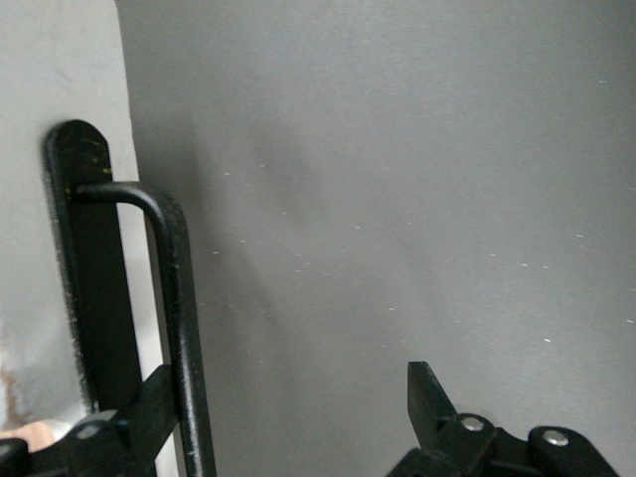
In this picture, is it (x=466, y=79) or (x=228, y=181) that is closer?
(x=466, y=79)

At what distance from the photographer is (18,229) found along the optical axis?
129 mm

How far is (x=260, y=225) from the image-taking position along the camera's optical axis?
28.7 centimetres

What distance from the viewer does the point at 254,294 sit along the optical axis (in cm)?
29.8

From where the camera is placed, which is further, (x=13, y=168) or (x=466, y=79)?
(x=466, y=79)

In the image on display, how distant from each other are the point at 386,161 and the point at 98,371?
20.8cm

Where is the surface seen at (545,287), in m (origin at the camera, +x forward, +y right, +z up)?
(0.276, 0.161, -0.032)

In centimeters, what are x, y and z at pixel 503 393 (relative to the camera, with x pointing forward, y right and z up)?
(29.4, 14.0, -11.6)

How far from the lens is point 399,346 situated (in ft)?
0.966

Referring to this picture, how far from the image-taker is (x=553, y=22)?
0.242 meters

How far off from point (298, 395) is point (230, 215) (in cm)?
15.4

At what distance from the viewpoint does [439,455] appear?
3.43 inches

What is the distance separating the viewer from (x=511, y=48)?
0.812 feet

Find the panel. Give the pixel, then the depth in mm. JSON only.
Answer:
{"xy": [60, 90], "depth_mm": 142}

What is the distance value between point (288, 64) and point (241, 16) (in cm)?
4.5

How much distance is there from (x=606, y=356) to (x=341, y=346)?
19.5 cm

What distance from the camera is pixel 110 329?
6.16 inches

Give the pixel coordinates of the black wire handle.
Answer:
(180, 329)

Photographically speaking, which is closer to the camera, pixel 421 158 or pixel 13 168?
pixel 13 168
